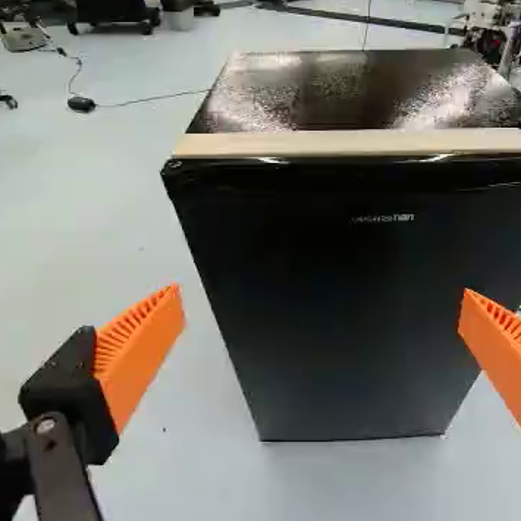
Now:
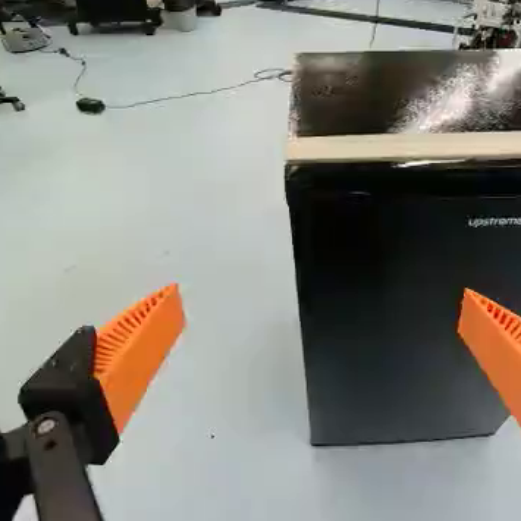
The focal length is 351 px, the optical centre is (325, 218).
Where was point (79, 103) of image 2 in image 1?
[71, 102]
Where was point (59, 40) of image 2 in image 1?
[58, 39]
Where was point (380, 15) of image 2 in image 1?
[373, 16]
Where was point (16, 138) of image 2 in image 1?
[8, 136]
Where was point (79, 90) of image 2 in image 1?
[73, 89]
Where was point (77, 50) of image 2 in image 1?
[75, 50]
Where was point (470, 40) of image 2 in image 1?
[462, 41]
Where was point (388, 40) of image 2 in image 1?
[381, 40]
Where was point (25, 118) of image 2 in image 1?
[18, 116]
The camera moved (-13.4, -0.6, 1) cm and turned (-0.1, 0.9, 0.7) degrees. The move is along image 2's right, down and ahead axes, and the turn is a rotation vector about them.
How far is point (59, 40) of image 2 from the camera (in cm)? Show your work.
Match in image 1: (58, 39)
Lens distortion: small
Corrected for the turn = (58, 39) rotated by (0.1, -0.9, -0.7) degrees = (47, 39)
Shift in x = 47 − 59 = -12 px
Pixels from centre = 47 − 325 = -278 px
Depth = (focal length × move right − pixels from centre × move ahead) / shift = (351 × (-13.4) − (-278) × 1) / (-12) = (-4703.4 − (-278)) / (-12) = -4425.4 / (-12) = 368.8 cm
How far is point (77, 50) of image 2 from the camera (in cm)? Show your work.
Match in image 1: (75, 50)
Lens distortion: small
Corrected for the turn = (75, 50) rotated by (0.1, -0.9, -0.7) degrees = (64, 50)
Shift in x = 64 − 77 = -13 px
Pixels from centre = 64 − 325 = -261 px
Depth = (focal length × move right − pixels from centre × move ahead) / shift = (351 × (-13.4) − (-261) × 1) / (-13) = (-4703.4 − (-261)) / (-13) = -4442.4 / (-13) = 341.7 cm
